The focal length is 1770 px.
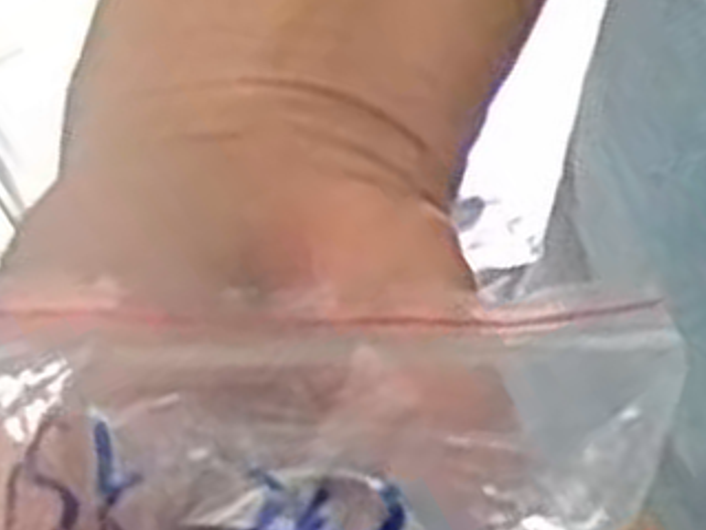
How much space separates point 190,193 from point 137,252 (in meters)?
0.014

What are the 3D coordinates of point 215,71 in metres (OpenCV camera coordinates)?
(-0.017, -0.024, 0.216)

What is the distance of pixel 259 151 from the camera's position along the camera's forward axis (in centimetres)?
21.1

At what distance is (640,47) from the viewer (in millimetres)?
208

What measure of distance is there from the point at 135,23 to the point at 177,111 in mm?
15

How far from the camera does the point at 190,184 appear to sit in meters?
0.204

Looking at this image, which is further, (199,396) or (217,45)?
(217,45)

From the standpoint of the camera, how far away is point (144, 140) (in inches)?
8.22

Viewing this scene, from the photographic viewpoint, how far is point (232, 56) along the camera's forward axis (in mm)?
217

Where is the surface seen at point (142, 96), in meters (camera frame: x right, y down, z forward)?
(-0.025, -0.021, 0.213)

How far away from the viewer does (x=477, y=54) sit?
230 millimetres

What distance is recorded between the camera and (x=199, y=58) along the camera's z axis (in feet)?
0.710

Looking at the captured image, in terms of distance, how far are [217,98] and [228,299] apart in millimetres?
34

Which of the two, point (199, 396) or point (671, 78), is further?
point (671, 78)

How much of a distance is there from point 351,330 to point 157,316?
0.067 ft

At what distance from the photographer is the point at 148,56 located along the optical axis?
0.709ft

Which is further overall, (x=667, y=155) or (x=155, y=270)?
(x=667, y=155)

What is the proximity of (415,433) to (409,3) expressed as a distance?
2.68 inches

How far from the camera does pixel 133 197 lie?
0.200 meters

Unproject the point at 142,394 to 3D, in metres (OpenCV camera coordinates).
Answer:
(-0.021, 0.013, 0.175)
